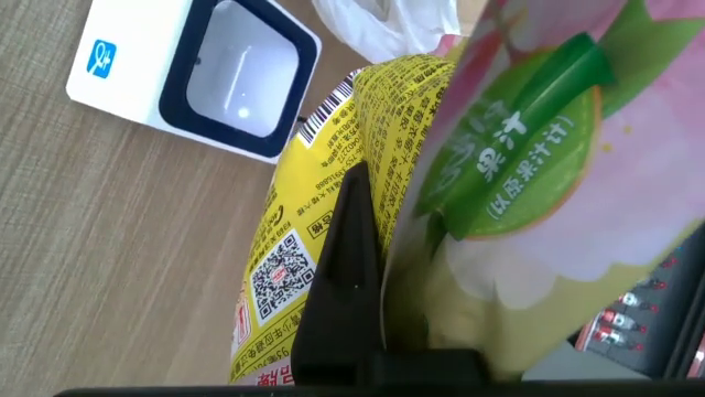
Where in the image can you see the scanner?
(198, 77)

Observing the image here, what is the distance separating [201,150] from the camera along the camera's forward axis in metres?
0.28

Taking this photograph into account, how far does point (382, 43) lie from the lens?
0.33 metres

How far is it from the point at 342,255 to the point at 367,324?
20 millimetres

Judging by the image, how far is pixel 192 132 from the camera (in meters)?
0.21

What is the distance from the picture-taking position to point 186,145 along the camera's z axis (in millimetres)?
266

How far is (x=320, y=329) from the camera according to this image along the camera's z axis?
0.236ft

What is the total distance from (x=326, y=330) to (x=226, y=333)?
12.66 inches

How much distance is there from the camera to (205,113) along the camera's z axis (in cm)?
23.5

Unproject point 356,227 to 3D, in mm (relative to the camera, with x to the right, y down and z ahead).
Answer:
(1, 8, 92)

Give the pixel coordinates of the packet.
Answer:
[399,121]

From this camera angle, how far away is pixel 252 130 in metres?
0.26

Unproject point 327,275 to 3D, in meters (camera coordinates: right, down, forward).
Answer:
(-0.006, 0.018, 0.083)

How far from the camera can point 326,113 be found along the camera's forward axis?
0.454 feet
